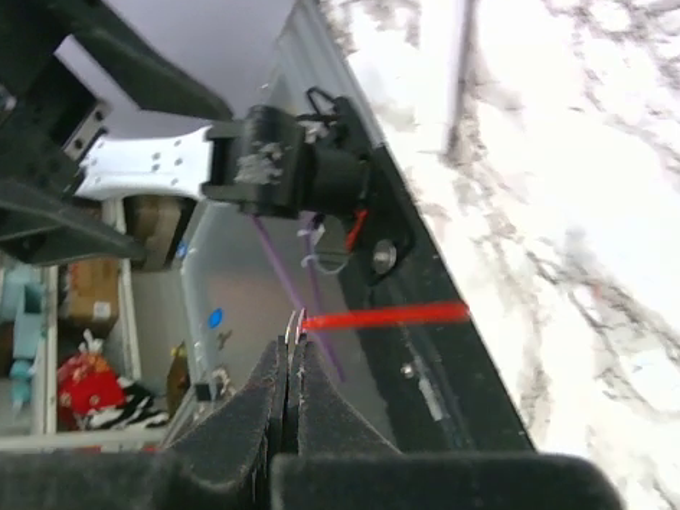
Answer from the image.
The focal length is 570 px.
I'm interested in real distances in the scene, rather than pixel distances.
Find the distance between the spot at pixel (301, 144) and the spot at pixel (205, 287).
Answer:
50.1 centimetres
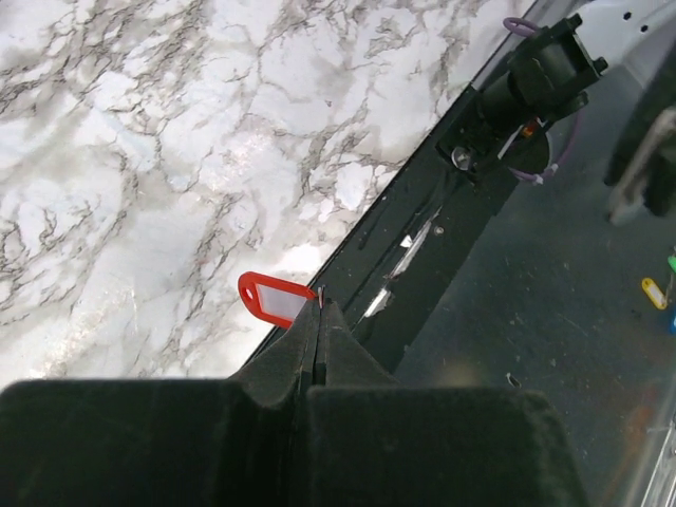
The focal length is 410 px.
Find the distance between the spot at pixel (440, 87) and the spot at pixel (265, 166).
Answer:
25.2 centimetres
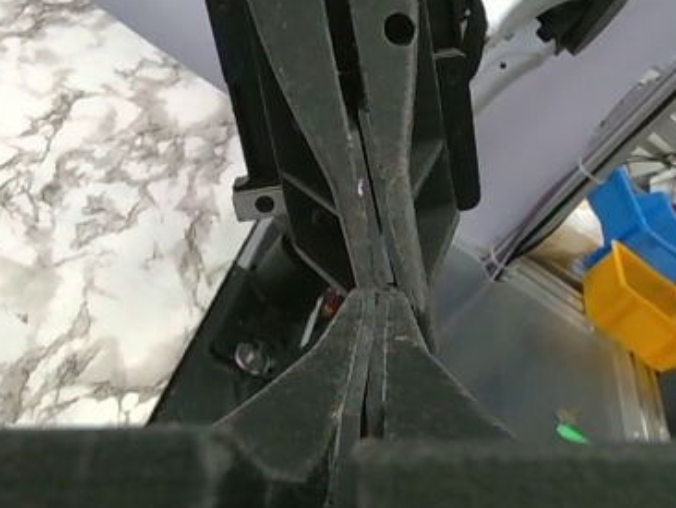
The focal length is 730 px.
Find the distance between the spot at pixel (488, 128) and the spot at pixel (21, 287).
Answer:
54.6 centimetres
